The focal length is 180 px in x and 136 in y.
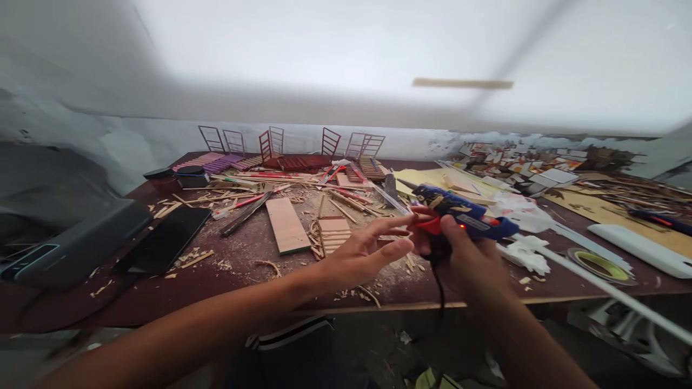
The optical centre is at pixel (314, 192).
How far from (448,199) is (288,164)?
0.42 m

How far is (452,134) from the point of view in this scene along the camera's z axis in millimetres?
696

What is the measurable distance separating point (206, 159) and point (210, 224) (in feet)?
1.08

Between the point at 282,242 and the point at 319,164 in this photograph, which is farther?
the point at 319,164

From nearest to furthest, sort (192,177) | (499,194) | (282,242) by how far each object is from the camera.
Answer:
(282,242) → (192,177) → (499,194)

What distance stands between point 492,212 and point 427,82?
1.680 feet

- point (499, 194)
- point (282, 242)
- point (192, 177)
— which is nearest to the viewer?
point (282, 242)

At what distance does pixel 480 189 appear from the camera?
1.856ft

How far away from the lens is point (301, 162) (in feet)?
1.76

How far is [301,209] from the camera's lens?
1.334 feet

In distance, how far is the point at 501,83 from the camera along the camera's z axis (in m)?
0.51

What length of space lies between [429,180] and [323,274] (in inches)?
21.28

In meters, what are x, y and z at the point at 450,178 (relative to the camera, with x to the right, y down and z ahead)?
(0.463, -0.064, 0.595)

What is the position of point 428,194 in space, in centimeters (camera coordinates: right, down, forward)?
(12.6, 0.2, 19.3)

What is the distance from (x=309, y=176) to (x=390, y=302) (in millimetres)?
401

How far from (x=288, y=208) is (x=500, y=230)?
32.0 centimetres

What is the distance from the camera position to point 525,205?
0.43m

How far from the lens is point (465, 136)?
696mm

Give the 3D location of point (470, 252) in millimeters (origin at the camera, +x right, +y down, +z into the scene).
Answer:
(156, 79, 175)

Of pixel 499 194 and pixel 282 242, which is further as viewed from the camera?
pixel 499 194

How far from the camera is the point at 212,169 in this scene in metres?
0.51

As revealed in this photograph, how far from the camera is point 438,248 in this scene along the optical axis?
0.704 feet

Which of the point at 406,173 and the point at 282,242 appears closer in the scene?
the point at 282,242
